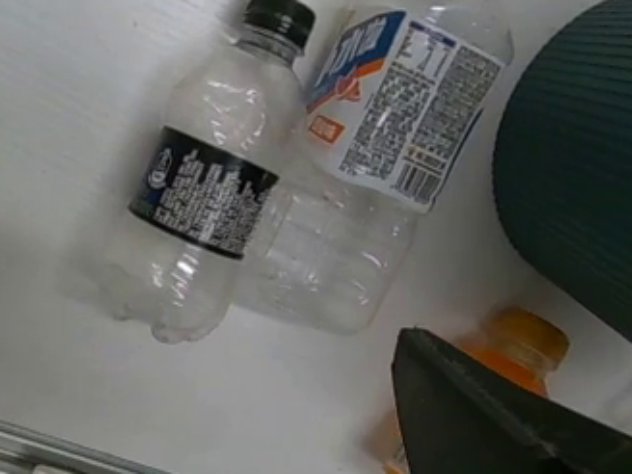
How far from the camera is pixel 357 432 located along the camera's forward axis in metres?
0.447

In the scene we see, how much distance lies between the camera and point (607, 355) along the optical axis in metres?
0.488

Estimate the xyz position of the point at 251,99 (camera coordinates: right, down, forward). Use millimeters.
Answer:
(-27, -57, 312)

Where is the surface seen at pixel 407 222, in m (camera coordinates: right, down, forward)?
(0.039, -0.006, 0.339)

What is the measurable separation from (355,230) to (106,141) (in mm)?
121

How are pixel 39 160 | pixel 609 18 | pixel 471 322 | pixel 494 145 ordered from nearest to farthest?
1. pixel 39 160
2. pixel 609 18
3. pixel 494 145
4. pixel 471 322

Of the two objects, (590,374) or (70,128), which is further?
(590,374)

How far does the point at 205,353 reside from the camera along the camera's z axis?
397mm

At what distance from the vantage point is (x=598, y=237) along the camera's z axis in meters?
0.335

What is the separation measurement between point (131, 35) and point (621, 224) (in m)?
0.219

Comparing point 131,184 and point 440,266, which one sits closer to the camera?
point 131,184

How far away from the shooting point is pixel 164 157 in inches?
12.28

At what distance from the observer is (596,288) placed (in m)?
0.354

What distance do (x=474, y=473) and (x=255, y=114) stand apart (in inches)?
8.87

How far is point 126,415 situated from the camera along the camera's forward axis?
0.395m

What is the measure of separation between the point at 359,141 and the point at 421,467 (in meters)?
0.202

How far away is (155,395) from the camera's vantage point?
15.61 inches

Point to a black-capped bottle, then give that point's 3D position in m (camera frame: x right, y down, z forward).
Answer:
[205, 195], at (-0.046, -0.017, 0.307)

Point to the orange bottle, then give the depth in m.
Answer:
(526, 342), 0.428 m
